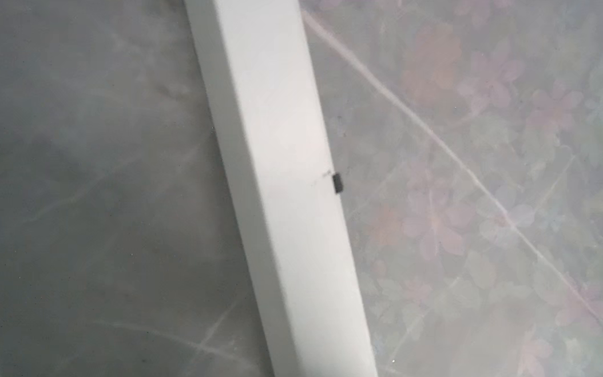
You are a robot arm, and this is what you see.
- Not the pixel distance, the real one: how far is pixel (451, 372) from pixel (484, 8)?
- Somewhere around 12.8 cm.
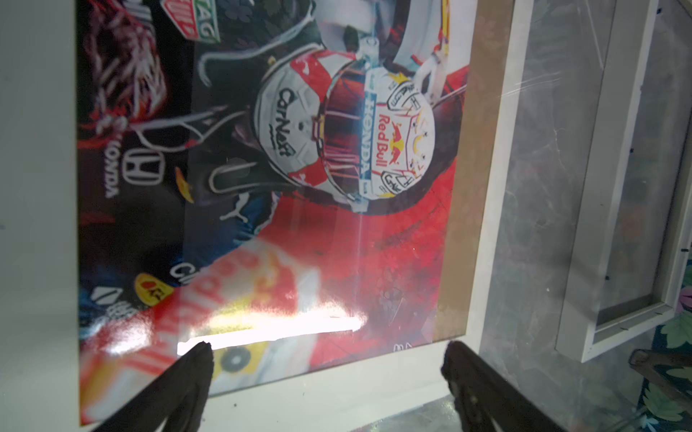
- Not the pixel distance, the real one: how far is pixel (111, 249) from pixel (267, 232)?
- Somewhere around 6.5 cm.
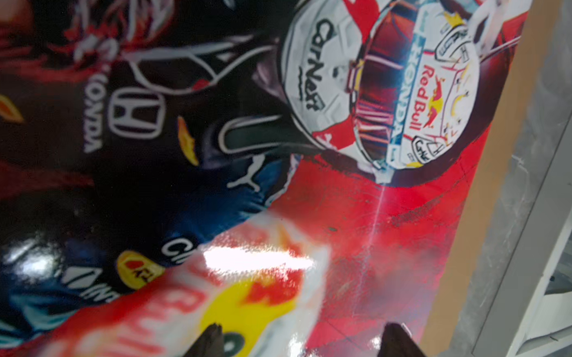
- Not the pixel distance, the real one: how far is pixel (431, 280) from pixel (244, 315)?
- Somewhere around 13.4 cm.
